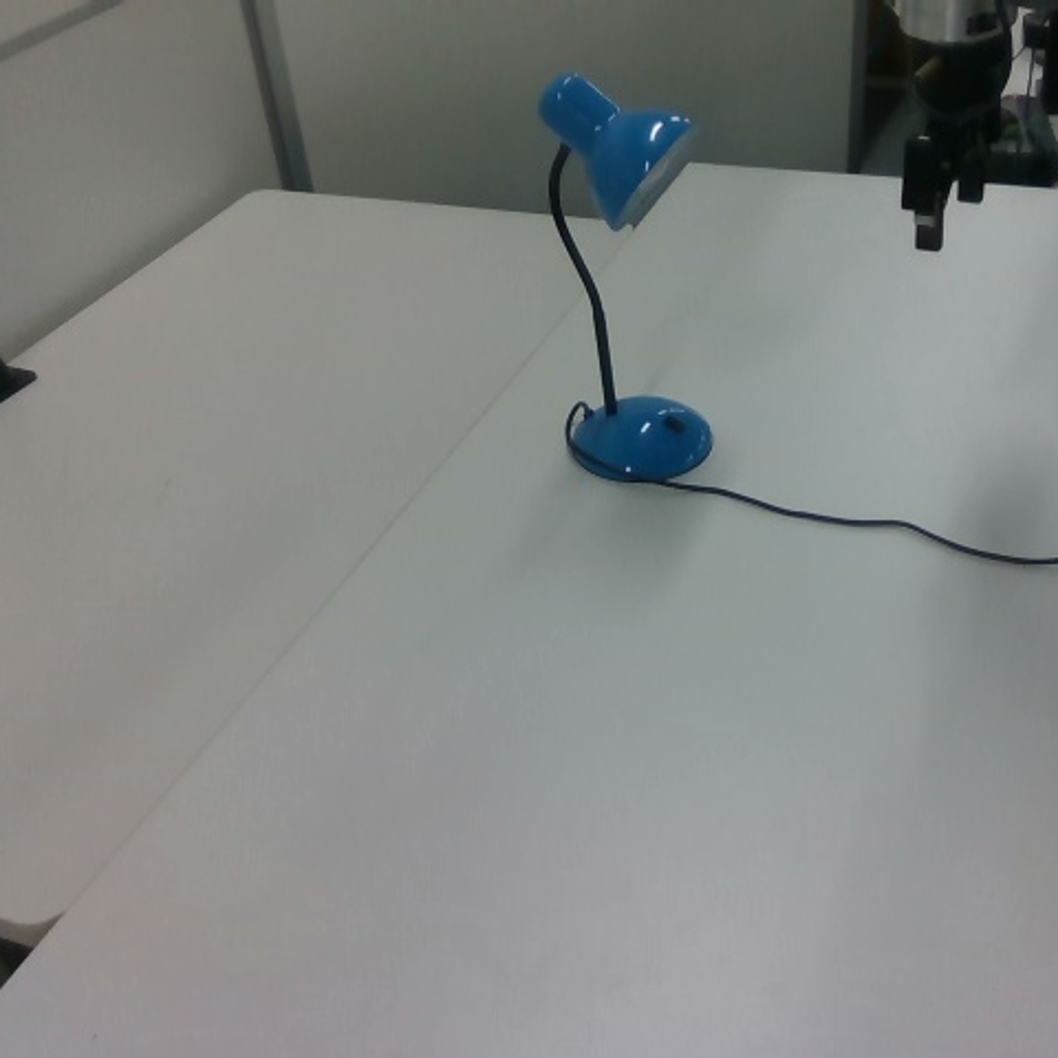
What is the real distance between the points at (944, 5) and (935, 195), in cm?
14.0
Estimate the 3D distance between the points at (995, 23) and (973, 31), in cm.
1.8
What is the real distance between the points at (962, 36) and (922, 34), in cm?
3.0
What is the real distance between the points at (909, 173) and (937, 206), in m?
0.040
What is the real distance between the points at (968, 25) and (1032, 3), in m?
0.109
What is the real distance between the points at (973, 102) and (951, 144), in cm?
3.6
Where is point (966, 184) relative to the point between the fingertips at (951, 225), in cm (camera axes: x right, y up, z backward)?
1.8, 4.0, -1.8
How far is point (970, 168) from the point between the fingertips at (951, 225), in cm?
5.4
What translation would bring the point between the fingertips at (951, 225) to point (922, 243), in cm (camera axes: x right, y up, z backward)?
-3.4, -2.3, 4.0
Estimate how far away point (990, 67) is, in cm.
102.5
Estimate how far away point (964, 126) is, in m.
1.072
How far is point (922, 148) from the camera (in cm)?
103.9
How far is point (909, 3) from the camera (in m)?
1.010
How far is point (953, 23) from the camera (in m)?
0.994
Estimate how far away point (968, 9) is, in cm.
98.6
